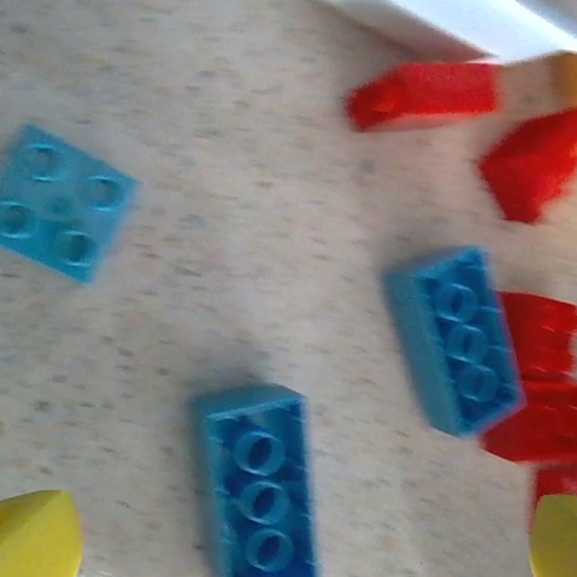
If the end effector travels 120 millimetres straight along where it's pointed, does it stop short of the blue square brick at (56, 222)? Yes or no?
no

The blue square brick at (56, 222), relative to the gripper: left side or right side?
left

